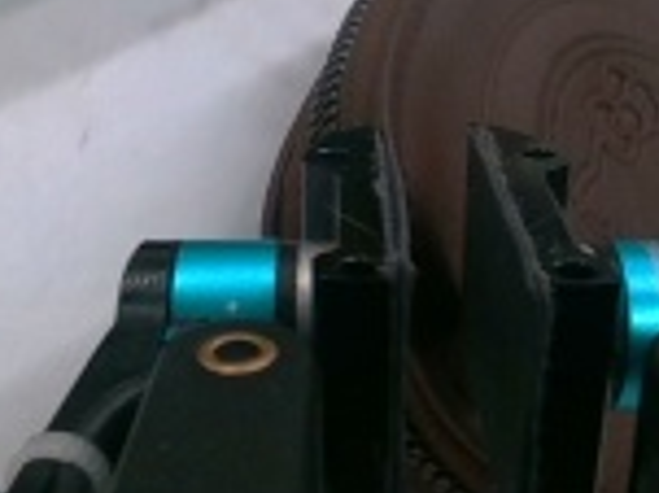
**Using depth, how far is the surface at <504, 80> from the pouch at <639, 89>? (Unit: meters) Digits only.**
0.033

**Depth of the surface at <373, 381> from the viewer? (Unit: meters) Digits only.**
0.083

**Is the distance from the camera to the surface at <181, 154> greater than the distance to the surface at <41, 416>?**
yes

